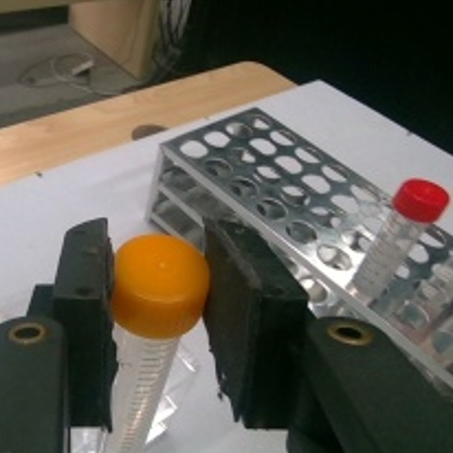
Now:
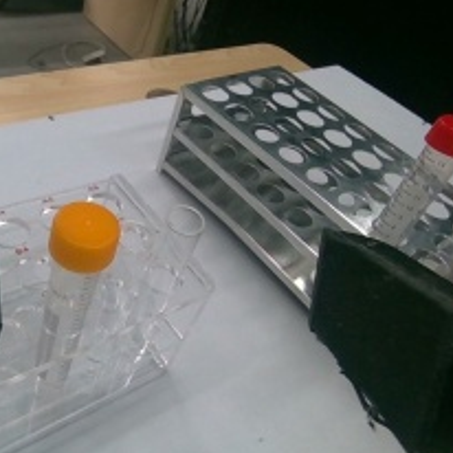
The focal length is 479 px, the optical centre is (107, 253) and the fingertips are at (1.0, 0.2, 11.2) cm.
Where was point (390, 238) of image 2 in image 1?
[369, 291]
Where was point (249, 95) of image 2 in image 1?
[227, 146]
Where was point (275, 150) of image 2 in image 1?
[254, 205]
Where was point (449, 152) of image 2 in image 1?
[414, 218]
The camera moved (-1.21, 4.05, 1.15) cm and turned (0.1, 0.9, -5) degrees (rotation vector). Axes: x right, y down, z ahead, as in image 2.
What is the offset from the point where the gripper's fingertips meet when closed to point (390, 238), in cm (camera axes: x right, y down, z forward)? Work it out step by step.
Same point in image 1: (369, 291)
Lens distortion: small
Corrected for the turn = (369, 291) rotated by (-0.1, -0.9, 5) degrees = (355, 314)
Parallax in y = 314 - 238 = 76 px
Pixels from centre = 314 - 253 = 61 px
Depth = (focal length · move down - pixels from centre · move ahead) / parallax = (479 · 4.05 - 61 · 1.15) / 76 = (1939.95 - 70.15) / 76 = 1869.8 / 76 = 24.6 cm
Right of the camera = (x - centre x) · depth / focal length = (390 - 107) · 24.6 / 479 = 14.5 cm
Down from the camera = (y - centre y) · depth / focal length = (238 - 253) · 24.6 / 479 = -0.8 cm
Offset = (right, down, depth) - fingertips = (14.5, -0.8, 24.6) - (1.0, 0.2, 11.2) = (13.5, -1.0, 13.4) cm
Would the fingertips close on that exact spot? no
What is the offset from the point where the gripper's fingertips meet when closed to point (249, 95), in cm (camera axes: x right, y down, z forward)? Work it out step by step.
Same point in image 1: (227, 146)
Lens distortion: small
Corrected for the turn = (227, 146) rotated by (-0.1, -0.9, 5) degrees = (228, 158)
Parallax in y = 158 - 95 = 63 px
Pixels from centre = 158 - 253 = -95 px
Depth = (focal length · move down - pixels from centre · move ahead) / parallax = (479 · 4.05 - (-95) · 1.15) / 63 = (1939.95 - (-109.25)) / 63 = 2049.2 / 63 = 32.5 cm
Right of the camera = (x - centre x) · depth / focal length = (249 - 107) · 32.5 / 479 = 9.6 cm
Down from the camera = (y - centre y) · depth / focal length = (95 - 253) · 32.5 / 479 = -10.7 cm
Offset = (right, down, depth) - fingertips = (9.6, -10.7, 32.5) - (1.0, 0.2, 11.2) = (8.6, -10.9, 21.3) cm
Would the fingertips close on that exact spot? no
